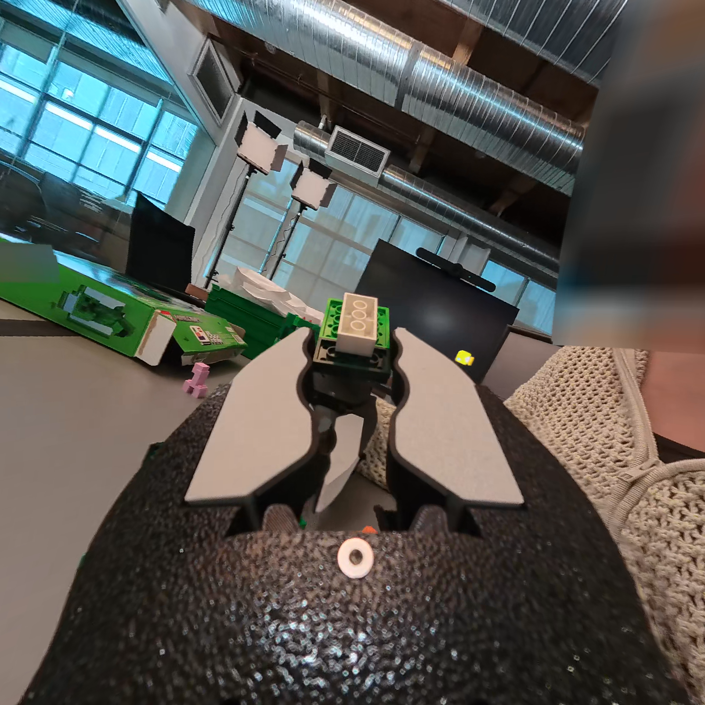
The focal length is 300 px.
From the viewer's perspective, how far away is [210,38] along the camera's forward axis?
9.843ft

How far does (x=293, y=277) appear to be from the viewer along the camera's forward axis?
173.53 inches

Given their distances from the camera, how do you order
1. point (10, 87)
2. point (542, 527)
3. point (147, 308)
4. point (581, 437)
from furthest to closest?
point (10, 87), point (147, 308), point (581, 437), point (542, 527)

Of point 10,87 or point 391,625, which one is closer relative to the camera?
point 391,625

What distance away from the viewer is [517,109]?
2.18 m

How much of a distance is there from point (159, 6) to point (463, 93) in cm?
261.2

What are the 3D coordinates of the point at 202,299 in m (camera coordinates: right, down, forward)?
(-0.537, -0.188, 1.057)

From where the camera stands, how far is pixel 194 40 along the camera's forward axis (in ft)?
9.46

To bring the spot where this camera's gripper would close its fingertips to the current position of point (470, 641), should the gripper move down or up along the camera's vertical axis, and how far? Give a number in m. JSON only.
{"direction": "down", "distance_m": 0.049}

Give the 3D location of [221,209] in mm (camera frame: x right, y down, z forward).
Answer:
(-1830, -2005, 4146)

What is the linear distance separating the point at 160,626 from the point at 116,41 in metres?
5.25

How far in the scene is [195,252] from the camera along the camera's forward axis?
4.12 metres

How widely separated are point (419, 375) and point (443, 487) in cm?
4.0

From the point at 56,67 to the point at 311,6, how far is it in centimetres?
413.9

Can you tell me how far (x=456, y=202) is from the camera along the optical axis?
360.7cm

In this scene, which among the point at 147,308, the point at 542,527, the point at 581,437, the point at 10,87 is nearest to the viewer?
the point at 542,527

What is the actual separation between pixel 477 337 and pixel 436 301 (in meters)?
0.58

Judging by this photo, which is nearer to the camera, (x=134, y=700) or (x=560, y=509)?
(x=134, y=700)

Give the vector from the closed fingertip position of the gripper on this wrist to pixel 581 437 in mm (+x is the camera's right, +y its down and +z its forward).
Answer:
(208, 87, 127)

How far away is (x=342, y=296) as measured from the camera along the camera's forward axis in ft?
14.55

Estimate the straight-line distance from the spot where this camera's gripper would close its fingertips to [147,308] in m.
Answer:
0.37

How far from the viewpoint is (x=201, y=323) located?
0.49m

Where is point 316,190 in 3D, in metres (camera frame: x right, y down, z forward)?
(-0.261, -1.185, 2.157)

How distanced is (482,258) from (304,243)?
2.60 m

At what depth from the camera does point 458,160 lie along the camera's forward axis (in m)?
3.54

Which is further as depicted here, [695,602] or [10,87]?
[10,87]

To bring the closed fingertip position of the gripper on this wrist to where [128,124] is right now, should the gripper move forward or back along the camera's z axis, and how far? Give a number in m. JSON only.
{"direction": "forward", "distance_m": 3.849}
